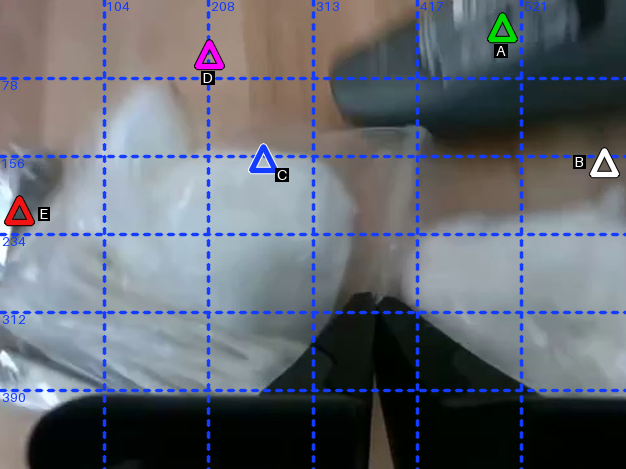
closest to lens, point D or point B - point B
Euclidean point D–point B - 0.132 m
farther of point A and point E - point E
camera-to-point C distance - 0.129 m
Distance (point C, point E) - 0.093 m
